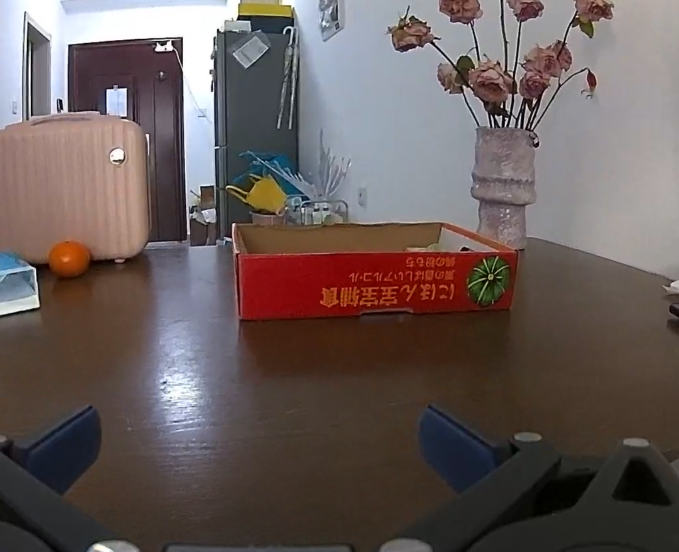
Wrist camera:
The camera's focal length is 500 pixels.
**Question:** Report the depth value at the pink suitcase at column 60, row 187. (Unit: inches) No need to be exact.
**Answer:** Close to 27 in.

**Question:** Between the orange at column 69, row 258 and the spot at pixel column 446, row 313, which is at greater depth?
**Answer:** The orange at column 69, row 258 is more distant.

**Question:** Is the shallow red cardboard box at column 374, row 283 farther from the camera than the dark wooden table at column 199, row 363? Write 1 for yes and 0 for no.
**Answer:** 1

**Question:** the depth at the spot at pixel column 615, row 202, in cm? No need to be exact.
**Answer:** Somewhere near 92 cm.

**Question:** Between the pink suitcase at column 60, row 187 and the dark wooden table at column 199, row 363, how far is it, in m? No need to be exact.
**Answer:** ~0.47 m

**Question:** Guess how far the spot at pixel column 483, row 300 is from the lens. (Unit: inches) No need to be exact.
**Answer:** Close to 23 in.

